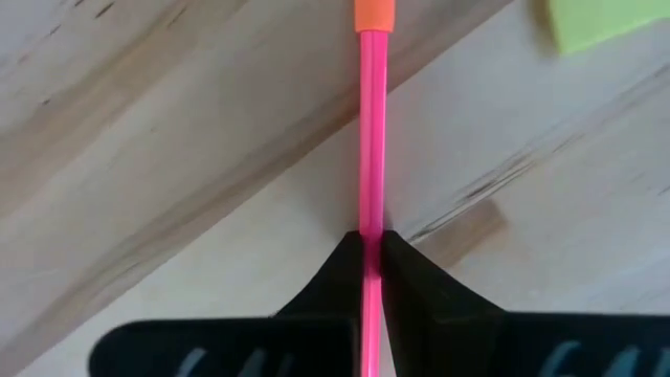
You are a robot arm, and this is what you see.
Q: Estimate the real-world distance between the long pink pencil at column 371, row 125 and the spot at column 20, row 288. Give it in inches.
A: 5.3 inches
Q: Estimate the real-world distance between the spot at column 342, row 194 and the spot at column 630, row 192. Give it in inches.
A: 3.3 inches
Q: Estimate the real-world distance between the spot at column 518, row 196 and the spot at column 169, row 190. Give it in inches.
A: 4.2 inches
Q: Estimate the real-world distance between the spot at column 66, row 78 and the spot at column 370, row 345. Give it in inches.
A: 4.8 inches
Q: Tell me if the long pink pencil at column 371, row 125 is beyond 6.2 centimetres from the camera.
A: yes
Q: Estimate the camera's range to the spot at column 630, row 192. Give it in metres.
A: 0.097 metres
